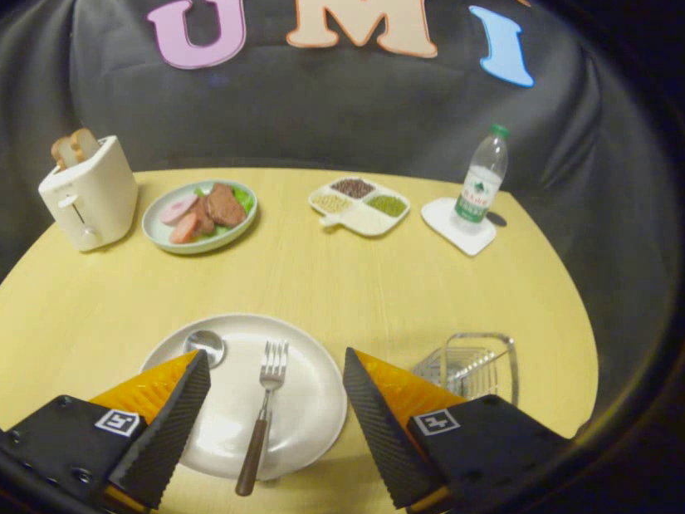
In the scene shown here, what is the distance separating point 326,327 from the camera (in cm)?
31.0

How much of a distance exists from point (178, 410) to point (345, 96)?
673 mm

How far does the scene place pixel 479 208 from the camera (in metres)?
0.422

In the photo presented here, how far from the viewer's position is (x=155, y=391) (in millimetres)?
77

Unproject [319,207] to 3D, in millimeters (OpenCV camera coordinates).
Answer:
(-39, -101, 472)

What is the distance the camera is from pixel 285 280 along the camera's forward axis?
0.359 metres

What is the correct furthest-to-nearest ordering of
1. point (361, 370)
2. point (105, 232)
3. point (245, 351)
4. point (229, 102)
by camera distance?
point (229, 102) → point (105, 232) → point (245, 351) → point (361, 370)

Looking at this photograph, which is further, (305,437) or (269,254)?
(269,254)

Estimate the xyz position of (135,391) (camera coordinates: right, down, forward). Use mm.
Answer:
(-78, 64, 72)

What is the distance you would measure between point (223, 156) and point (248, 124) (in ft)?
0.434

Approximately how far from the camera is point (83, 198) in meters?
0.273

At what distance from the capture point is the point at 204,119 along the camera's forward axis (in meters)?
0.551

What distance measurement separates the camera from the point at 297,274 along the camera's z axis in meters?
0.369

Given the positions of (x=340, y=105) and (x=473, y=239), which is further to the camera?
(x=340, y=105)

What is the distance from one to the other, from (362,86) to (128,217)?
59.3 cm

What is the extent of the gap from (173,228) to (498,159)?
1.841 ft

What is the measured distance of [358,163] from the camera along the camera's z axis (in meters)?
0.670

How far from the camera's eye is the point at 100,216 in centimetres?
31.5

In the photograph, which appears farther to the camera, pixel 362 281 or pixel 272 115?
pixel 272 115

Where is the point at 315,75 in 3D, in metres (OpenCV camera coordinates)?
(-0.034, -0.469, 0.483)

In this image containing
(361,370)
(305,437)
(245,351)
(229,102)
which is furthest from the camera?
(229,102)

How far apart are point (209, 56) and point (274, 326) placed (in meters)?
0.681

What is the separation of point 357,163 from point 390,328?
1.690 feet
